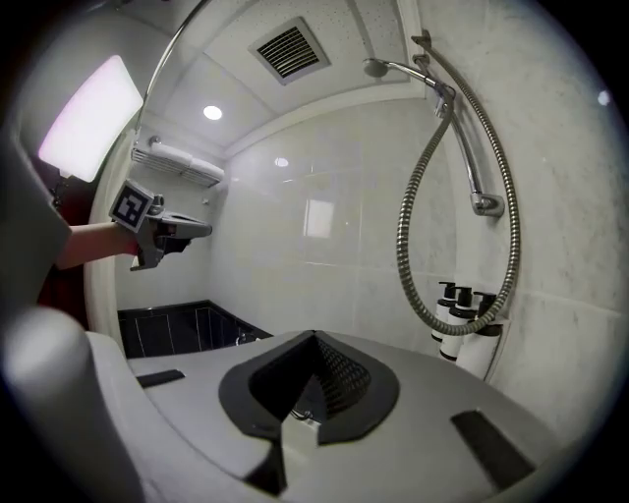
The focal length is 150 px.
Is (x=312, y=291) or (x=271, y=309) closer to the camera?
(x=312, y=291)

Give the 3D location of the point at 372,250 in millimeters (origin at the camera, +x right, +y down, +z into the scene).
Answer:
(198, -18, 505)

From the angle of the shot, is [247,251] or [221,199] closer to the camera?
[247,251]

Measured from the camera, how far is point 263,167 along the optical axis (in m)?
0.795

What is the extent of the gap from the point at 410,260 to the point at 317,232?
0.364 m

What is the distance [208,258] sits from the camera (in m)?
1.047

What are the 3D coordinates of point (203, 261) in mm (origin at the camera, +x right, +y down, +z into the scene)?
(-895, 52, 1013)

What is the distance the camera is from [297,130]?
2.287 ft

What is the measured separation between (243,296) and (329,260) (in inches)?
23.17

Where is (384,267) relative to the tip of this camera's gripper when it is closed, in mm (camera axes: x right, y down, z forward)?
(241, -10, 377)

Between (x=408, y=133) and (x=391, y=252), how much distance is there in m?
0.503

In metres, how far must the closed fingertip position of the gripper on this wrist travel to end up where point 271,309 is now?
0.677

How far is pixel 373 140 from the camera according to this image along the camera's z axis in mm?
509

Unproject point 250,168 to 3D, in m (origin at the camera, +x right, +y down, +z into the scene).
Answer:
(-0.444, -0.580, 0.860)

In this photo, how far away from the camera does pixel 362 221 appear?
52.7 cm

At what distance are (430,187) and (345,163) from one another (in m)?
0.348

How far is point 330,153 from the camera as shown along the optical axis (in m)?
0.596

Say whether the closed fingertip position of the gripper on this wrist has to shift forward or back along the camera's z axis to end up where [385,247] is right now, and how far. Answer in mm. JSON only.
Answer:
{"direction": "forward", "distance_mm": 379}

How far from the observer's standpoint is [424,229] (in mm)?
427

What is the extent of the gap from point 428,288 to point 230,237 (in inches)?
42.75

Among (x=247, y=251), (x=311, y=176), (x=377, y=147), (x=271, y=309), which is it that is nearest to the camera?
(x=377, y=147)

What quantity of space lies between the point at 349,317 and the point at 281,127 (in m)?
1.104

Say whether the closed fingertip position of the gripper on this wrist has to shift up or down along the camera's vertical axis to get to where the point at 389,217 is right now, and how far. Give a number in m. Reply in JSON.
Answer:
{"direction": "up", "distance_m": 0.185}

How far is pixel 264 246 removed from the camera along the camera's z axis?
743 millimetres

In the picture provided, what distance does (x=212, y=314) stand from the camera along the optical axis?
100.6 centimetres

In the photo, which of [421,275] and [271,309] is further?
[271,309]

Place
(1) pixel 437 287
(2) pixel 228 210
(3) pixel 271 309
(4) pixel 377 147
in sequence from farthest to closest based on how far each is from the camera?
(2) pixel 228 210 → (3) pixel 271 309 → (4) pixel 377 147 → (1) pixel 437 287
